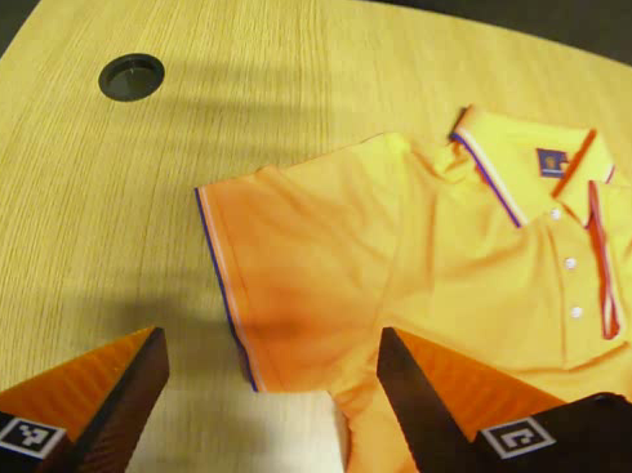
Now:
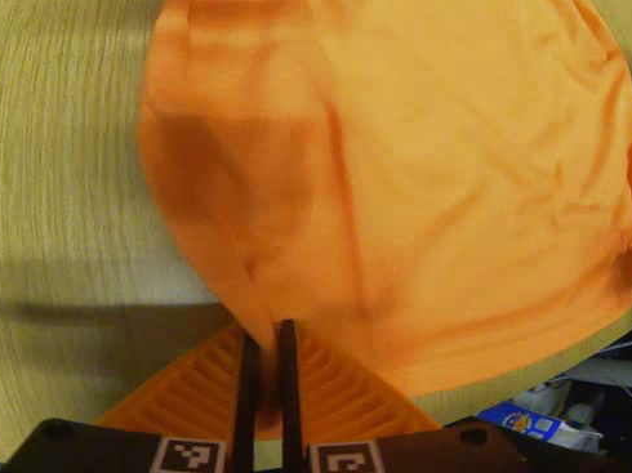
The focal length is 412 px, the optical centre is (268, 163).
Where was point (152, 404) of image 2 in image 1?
on the gripper
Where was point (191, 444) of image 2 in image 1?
on the gripper
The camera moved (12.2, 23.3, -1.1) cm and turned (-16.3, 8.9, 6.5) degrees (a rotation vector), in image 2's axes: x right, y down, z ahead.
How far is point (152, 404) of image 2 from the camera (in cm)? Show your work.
In image 1: it moves with the camera, so can't triangulate
Depth by eye ≈ 8.5 cm
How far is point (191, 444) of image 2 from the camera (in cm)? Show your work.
In image 1: it moves with the camera, so can't triangulate
Depth by eye ≈ 6.6 cm
